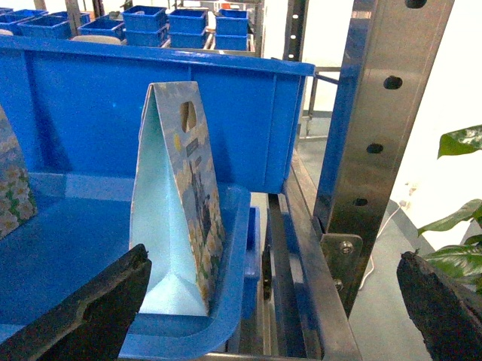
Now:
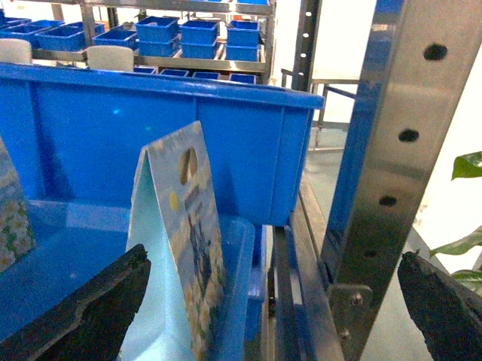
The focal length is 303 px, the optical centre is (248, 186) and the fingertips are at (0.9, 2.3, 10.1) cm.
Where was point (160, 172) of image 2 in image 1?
[165, 110]
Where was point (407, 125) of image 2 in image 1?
[391, 74]
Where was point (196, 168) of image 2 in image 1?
[195, 122]
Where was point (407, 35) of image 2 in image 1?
out of view
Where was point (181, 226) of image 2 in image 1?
[183, 167]
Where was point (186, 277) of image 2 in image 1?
[190, 214]
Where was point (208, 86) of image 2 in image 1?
[202, 55]
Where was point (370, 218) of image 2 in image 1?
[359, 167]
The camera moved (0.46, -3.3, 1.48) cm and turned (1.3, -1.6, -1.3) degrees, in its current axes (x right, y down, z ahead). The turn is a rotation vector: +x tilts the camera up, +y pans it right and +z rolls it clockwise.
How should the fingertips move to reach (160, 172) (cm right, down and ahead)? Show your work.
Match in image 1: (165, 110)
Lens distortion: small
Corrected for the turn = (165, 110) rotated by (-1.3, 1.6, 1.3) degrees = (176, 116)
Parallax in y = 116 - 172 = -56 px
Pixels from centre = 116 - 186 = -70 px
Depth = (focal length * move down - pixels from centre * move ahead) / parallax = (303 * (-3.3) - (-70) * 1.48) / (-56) = (-999.9 - (-103.6)) / (-56) = -896.3 / (-56) = 16.0 cm
Right of the camera = (x - centre x) * depth / focal length = (160 - 248) * 16.0 / 303 = -4.6 cm
Down from the camera = (y - centre y) * depth / focal length = (172 - 186) * 16.0 / 303 = -0.7 cm
From the fingertips = (right, down, depth) - fingertips = (-4.6, -0.7, 16.0) - (0.9, 2.3, 10.1) = (-5.5, -3.0, 5.9) cm
Between the fingers? no
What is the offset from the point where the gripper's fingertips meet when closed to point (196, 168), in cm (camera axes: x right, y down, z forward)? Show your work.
Match in image 1: (195, 122)
Lens distortion: small
Corrected for the turn = (195, 122) rotated by (-1.3, 1.6, 1.3) degrees = (205, 128)
Parallax in y = 128 - 168 = -40 px
Pixels from centre = 128 - 186 = -58 px
Depth = (focal length * move down - pixels from centre * move ahead) / parallax = (303 * (-3.3) - (-58) * 1.48) / (-40) = (-999.9 - (-85.84)) / (-40) = -914.06 / (-40) = 22.9 cm
Right of the camera = (x - centre x) * depth / focal length = (196 - 248) * 22.9 / 303 = -3.9 cm
Down from the camera = (y - centre y) * depth / focal length = (168 - 186) * 22.9 / 303 = -1.4 cm
From the fingertips = (right, down, depth) - fingertips = (-3.9, -1.4, 22.9) - (0.9, 2.3, 10.1) = (-4.8, -3.7, 12.8) cm
Between the fingers? no
